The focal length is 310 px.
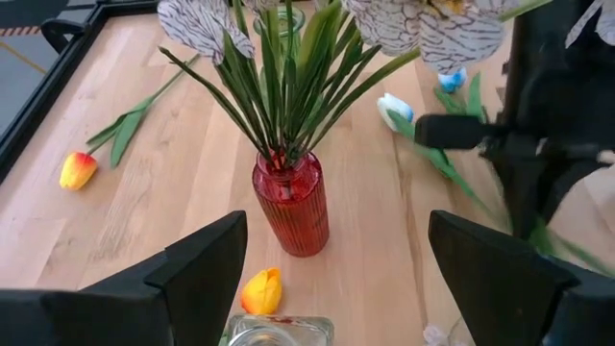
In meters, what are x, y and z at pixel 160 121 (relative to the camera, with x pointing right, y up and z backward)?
(-0.207, 0.076, -0.431)

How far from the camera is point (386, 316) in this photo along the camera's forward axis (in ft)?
0.89

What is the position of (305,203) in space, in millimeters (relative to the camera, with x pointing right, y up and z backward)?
(-3, -20, -228)

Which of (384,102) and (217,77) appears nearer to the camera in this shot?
(384,102)

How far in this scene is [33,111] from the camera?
1.462 feet

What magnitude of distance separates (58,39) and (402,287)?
27.11 inches

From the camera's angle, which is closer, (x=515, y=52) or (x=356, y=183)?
(x=515, y=52)

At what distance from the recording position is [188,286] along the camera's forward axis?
0.07 metres

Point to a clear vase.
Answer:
(279,331)

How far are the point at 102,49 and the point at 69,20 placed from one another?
0.242 feet

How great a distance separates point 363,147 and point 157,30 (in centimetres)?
45.0

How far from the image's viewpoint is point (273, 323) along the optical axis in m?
0.27

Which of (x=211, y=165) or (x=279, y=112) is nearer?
(x=279, y=112)

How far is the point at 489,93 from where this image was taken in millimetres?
401

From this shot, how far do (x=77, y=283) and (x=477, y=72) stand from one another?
54.3 centimetres

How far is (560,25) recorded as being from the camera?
20.2 cm

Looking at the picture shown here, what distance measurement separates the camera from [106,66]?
51.1 cm

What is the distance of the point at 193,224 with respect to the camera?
340 millimetres

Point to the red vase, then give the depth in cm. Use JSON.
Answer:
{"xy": [292, 208], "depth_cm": 22.6}
